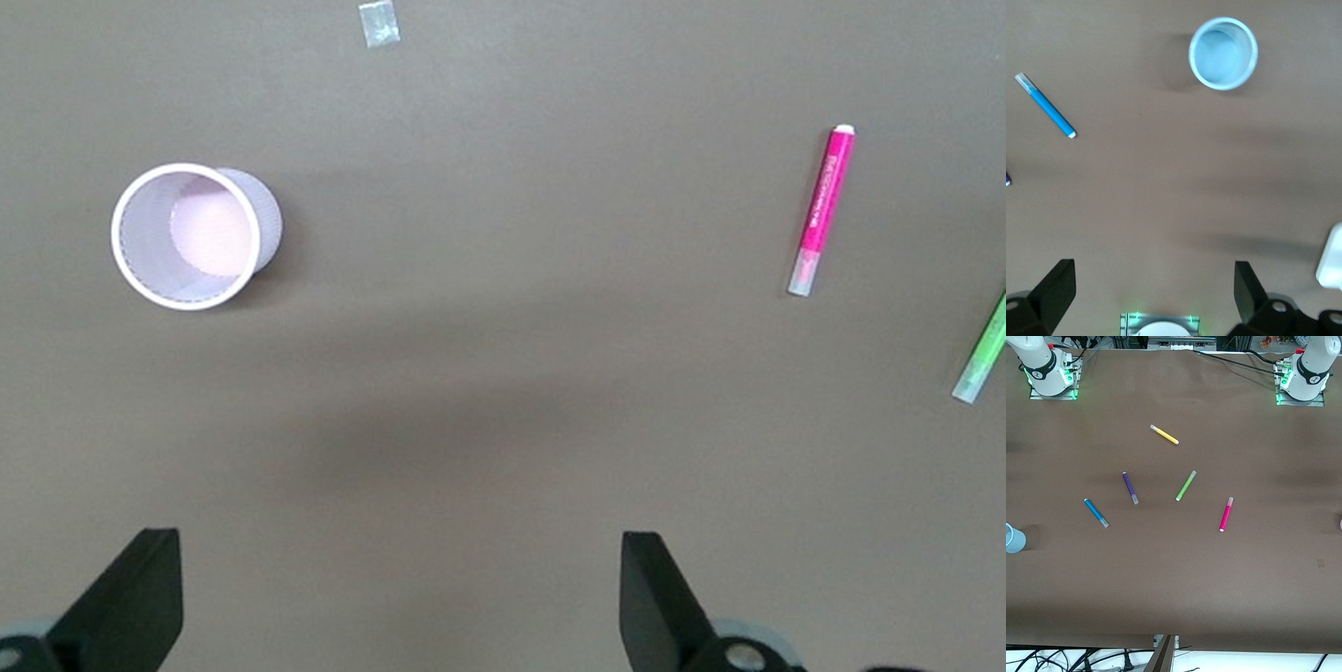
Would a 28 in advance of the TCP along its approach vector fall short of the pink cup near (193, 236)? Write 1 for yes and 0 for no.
0
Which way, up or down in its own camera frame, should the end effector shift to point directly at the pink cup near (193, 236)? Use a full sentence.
In the wrist camera frame, the gripper points at the pink cup near (193, 236) by going up.
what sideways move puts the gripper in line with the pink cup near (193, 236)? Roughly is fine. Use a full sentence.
The left/right gap between the gripper fingers and the pink cup near (193, 236) measures 7 in left.
